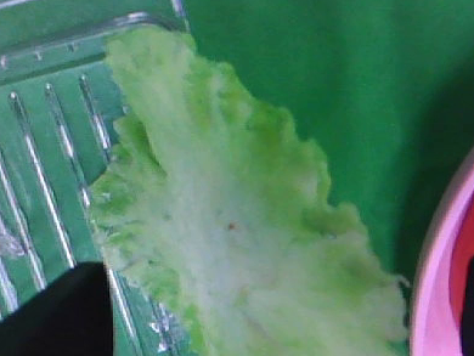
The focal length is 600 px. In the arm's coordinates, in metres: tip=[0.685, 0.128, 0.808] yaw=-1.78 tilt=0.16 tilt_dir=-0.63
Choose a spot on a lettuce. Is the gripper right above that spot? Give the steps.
Lettuce: pixel (213, 214)
Spot straight below the gripper: (282, 286)
Error right in the image ≈ -0.015 m
Error up in the image ≈ 0.010 m
Image right, in the arm's axes = (cos(yaw), sin(yaw)) = (cos(-1.78), sin(-1.78)) = (-0.208, -0.978)
Image up, in the arm's axes = (-sin(yaw), cos(yaw)) = (0.978, -0.208)
Move = error right × image right + error up × image up = -0.015 × (-0.208, -0.978) + 0.010 × (0.978, -0.208) = (0.013, 0.013) m
New position = tip + move = (0.685, 0.128) + (0.013, 0.013) = (0.698, 0.141) m
Distance to move = √(0.013² + 0.013²) = 0.018 m
Lined up (within 0.02 m)? 0.018 < 0.02, so yes
